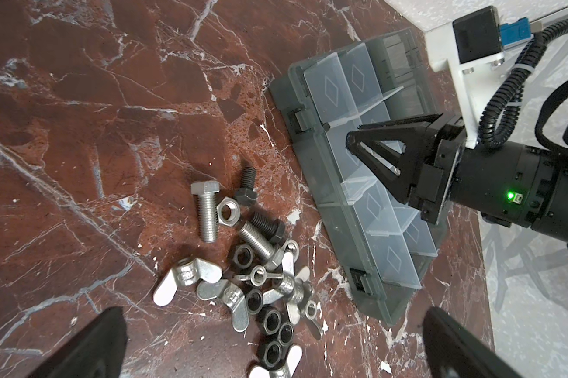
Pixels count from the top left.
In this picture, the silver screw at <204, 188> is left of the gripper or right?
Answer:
left
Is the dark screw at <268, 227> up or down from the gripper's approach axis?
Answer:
down
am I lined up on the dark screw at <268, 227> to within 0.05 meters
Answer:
No
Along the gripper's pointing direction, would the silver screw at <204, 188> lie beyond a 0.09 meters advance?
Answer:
Yes
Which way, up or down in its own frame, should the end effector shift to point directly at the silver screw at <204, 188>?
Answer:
down
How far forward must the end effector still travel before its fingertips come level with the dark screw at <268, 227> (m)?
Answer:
0.17
